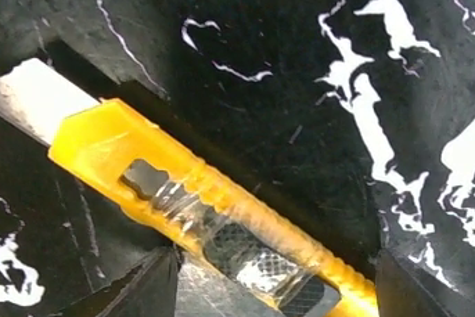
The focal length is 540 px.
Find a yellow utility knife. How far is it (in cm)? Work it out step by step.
Position in the image: (104, 143)
Opposite edges: (183, 247), (233, 182)
Size in the image = √((233 − 183)² + (247 − 182)²) = 82 px
Real size ≈ 2.1 cm
Depth = focal length × real size ÷ size in the image = 540 × 2.1 ÷ 82 = 13.8 cm
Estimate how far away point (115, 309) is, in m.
0.100
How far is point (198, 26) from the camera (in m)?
0.125
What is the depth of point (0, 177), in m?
0.139
